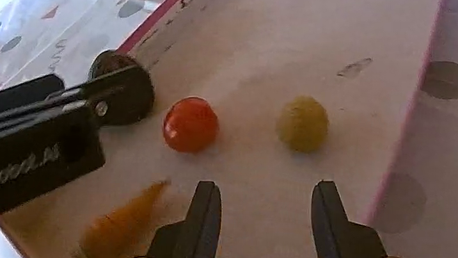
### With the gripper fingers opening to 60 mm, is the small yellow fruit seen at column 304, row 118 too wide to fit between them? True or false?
False.

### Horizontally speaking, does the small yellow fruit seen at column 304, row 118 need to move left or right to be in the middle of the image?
Left.

